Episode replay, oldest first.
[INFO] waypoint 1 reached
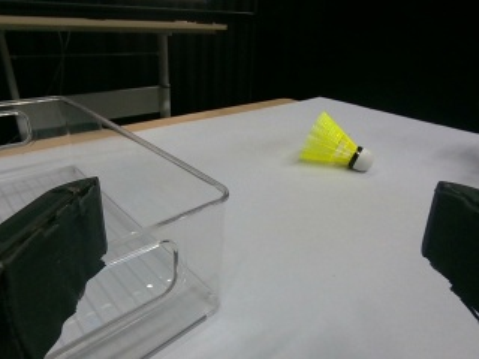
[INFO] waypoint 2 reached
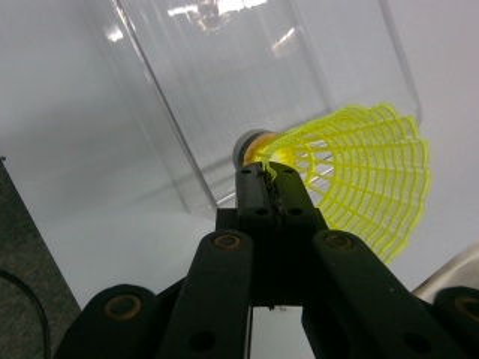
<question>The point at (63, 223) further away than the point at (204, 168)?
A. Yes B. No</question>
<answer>B</answer>
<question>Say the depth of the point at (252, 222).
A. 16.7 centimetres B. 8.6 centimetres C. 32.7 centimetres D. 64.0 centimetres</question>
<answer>B</answer>
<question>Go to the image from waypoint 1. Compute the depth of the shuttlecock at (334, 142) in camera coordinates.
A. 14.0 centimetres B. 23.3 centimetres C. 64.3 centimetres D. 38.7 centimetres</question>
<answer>D</answer>
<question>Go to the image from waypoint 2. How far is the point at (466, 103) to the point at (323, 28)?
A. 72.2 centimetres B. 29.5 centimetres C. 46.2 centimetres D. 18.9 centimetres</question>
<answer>D</answer>
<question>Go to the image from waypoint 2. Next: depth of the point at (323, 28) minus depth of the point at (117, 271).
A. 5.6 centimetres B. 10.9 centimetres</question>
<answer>A</answer>
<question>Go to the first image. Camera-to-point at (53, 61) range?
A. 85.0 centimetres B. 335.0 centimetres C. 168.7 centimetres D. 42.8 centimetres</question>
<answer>C</answer>
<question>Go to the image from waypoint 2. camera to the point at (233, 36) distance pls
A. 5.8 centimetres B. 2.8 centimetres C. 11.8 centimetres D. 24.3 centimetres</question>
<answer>D</answer>
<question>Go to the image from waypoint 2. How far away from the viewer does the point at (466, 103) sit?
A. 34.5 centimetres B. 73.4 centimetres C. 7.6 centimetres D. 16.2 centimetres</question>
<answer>A</answer>
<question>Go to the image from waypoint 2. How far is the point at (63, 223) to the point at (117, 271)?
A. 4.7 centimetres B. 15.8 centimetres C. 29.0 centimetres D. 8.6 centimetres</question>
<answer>A</answer>
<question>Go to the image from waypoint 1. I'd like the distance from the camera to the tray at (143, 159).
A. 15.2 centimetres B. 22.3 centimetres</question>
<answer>B</answer>
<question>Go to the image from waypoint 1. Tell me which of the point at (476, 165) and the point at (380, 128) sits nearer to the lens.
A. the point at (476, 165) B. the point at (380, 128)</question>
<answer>A</answer>
